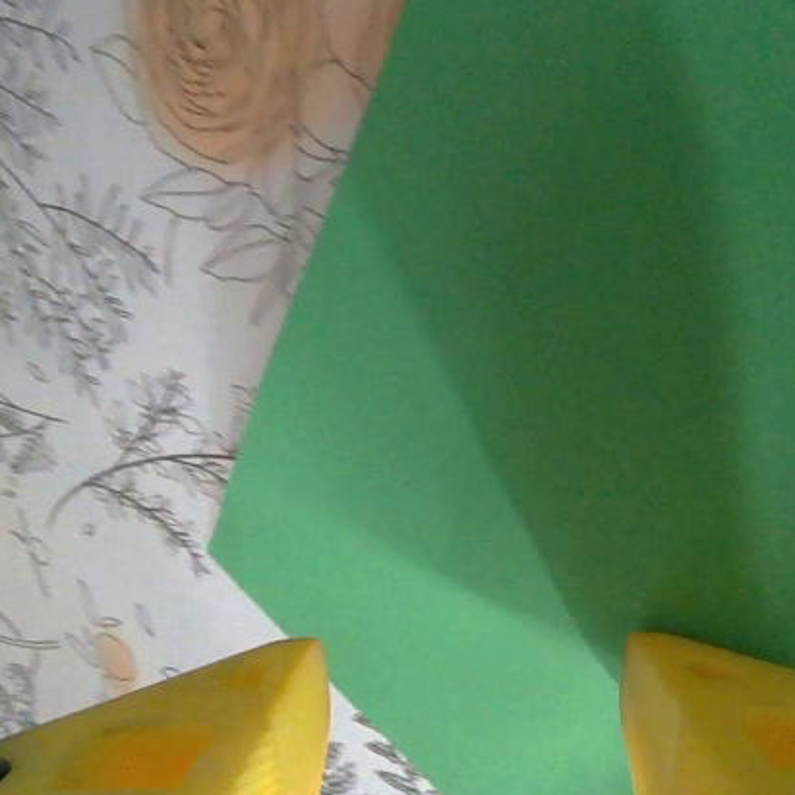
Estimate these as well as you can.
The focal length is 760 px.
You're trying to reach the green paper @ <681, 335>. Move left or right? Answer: Right.
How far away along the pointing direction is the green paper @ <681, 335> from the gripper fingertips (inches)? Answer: 0.2 in.
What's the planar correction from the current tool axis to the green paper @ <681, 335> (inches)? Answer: Right: 0.9 in / up: 1.7 in.
